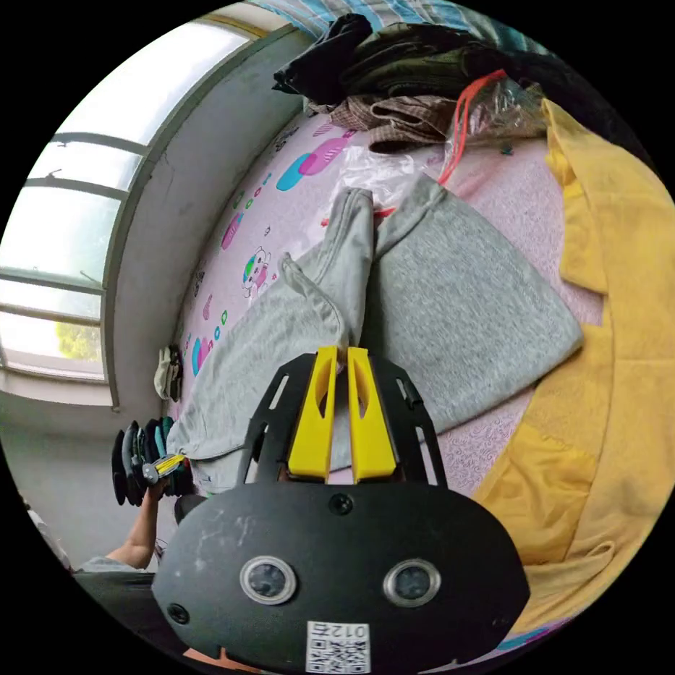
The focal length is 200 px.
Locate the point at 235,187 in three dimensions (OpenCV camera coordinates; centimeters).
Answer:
(-48.9, -71.6, 74.7)

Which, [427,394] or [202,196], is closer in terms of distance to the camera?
[427,394]

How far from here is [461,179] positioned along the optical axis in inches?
7.70

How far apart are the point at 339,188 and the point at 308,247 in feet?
0.432

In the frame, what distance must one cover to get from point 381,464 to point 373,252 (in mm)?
253

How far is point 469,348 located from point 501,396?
0.057 metres

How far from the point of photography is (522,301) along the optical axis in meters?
0.148

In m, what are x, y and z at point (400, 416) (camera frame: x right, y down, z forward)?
(0.025, 0.031, 0.074)

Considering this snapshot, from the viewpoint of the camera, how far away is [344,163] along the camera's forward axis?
33.5 cm

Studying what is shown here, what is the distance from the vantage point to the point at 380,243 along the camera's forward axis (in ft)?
0.820

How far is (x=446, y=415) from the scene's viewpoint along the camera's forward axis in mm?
181

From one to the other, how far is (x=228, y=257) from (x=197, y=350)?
37.3cm

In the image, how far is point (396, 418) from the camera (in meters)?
0.073

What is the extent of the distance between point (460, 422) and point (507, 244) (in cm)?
19.7

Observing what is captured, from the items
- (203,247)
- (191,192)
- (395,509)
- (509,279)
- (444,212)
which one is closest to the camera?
(395,509)

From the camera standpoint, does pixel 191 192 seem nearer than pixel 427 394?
No

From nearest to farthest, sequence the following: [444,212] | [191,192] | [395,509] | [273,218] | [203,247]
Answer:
[395,509] < [444,212] < [273,218] < [191,192] < [203,247]

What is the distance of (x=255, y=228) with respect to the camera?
51.3 cm

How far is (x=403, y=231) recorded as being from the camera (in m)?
0.233

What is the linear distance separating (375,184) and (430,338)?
271 mm

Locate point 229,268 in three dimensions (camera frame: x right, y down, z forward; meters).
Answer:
(-0.344, -0.220, 0.576)

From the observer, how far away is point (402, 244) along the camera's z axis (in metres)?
0.235

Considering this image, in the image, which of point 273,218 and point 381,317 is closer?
point 381,317
